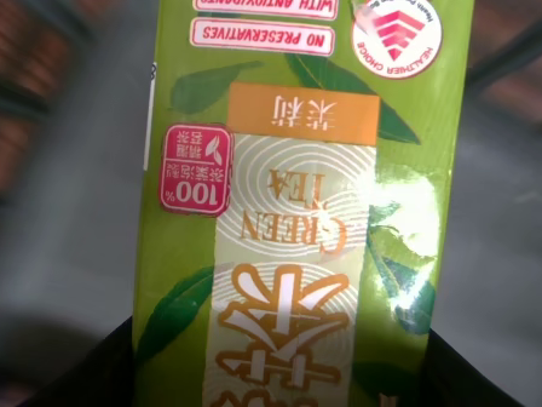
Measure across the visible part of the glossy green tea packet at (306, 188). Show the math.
True size ≈ 5.1 cm
Opposite edges: (145, 176), (448, 199)
Size in the image = √((448 - 145)² + (199 - 176)²) = 304 px
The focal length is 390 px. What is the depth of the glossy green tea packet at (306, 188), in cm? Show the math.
Distance = focal length · true size / size in the image = 390 · 5.1 / 304 = 6.5 cm
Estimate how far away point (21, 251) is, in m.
0.154
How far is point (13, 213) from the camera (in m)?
0.151
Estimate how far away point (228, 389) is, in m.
0.066
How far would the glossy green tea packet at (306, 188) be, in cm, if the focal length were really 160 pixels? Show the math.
Distance = focal length · true size / size in the image = 160 · 5.1 / 304 = 2.7 cm
